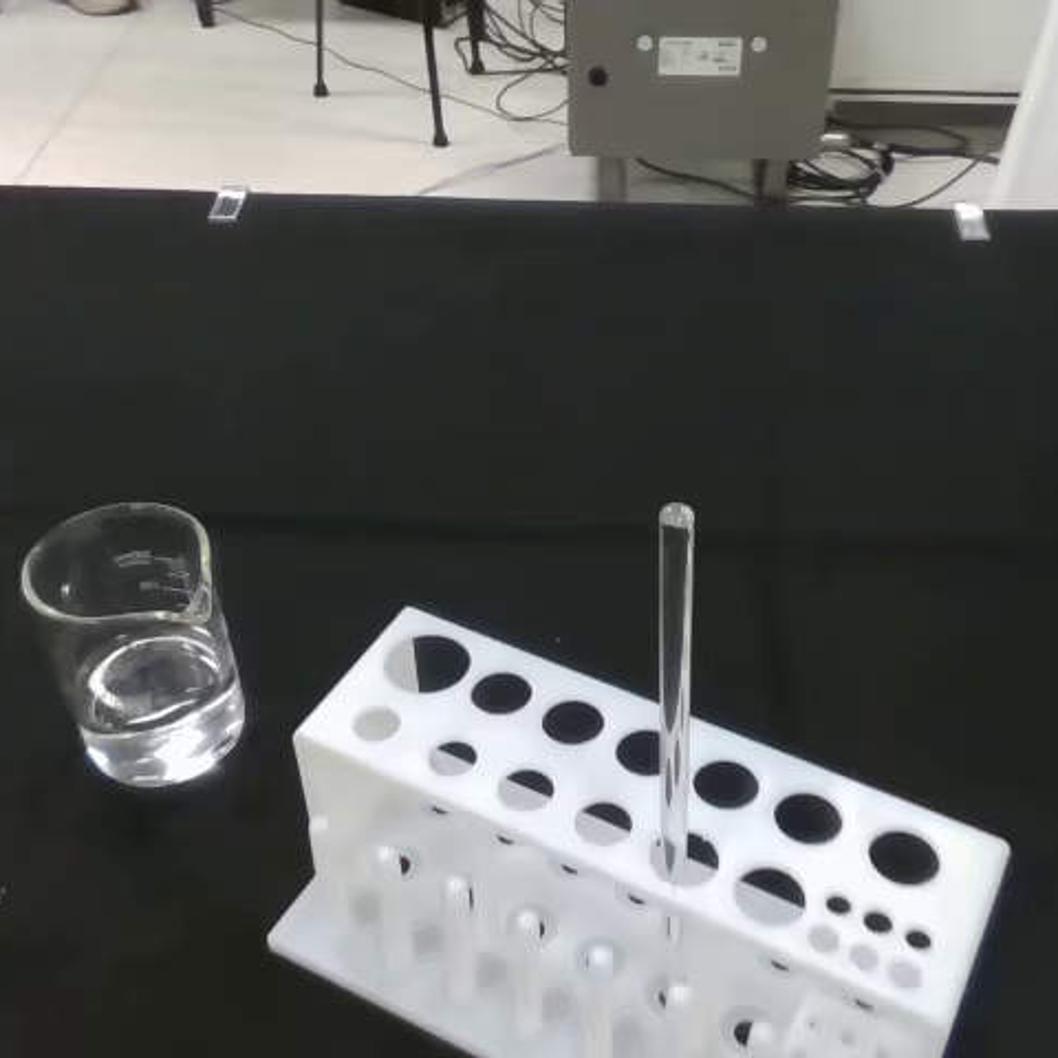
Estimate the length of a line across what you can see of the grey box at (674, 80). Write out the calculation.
Actual size ≈ 45.8 cm
Opposite edges: (569, 80), (829, 80)
Size in pixels = 829 − 569 = 260 px
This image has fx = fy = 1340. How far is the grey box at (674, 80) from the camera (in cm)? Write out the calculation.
Depth = focal length × actual size ÷ size in pixels = 1340 × 45.8 ÷ 260 = 236.0 cm
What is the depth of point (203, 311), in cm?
82.4
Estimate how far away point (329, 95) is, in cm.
289.8
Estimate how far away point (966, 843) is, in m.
0.424
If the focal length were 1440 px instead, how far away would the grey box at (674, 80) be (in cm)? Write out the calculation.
Depth = focal length × actual size ÷ size in pixels = 1440 × 45.8 ÷ 260 = 253.7 cm
